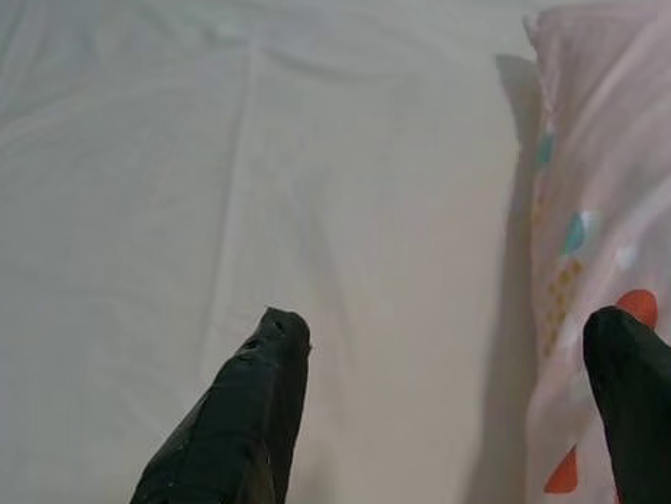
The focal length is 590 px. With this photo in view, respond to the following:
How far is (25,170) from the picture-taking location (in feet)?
1.853

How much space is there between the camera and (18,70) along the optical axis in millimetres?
662

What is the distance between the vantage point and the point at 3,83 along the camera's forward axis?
650 millimetres

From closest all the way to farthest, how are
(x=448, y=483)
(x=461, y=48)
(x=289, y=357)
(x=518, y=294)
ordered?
(x=289, y=357)
(x=448, y=483)
(x=518, y=294)
(x=461, y=48)

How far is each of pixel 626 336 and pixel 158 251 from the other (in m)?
0.433

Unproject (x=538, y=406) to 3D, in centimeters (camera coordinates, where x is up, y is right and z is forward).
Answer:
(-8.0, 10.5, 29.5)

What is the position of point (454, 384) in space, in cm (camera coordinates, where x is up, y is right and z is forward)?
(-8.5, 7.6, 36.8)

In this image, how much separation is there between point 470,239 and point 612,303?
16.9 centimetres

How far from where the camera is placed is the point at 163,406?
1.291 ft

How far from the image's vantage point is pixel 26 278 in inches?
18.99

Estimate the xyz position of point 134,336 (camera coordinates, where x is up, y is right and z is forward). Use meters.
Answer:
(-0.061, -0.144, 0.432)

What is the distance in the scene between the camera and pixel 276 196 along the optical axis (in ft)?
1.644

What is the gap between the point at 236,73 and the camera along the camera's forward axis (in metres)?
0.612

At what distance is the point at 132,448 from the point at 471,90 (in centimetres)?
41.0

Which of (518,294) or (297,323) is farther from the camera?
(518,294)

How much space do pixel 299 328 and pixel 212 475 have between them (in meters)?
0.043

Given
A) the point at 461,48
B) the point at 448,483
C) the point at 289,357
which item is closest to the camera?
the point at 289,357

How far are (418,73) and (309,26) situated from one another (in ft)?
0.481

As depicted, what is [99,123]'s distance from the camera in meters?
0.591

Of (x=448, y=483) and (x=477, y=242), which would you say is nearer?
(x=448, y=483)

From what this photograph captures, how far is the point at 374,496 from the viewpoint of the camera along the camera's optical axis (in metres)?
0.334

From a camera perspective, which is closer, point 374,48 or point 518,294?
point 518,294

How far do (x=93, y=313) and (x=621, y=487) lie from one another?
1.406 feet
